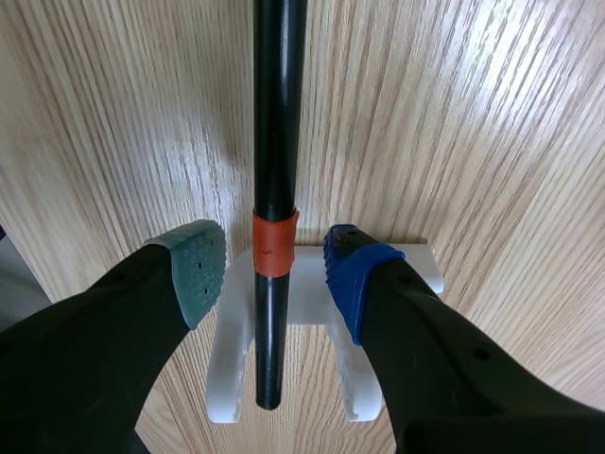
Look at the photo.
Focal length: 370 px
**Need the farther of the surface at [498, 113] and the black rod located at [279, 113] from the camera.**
The surface at [498, 113].

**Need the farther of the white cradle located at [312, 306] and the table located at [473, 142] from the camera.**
The white cradle.

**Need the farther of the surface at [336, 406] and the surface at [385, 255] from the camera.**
The surface at [336, 406].

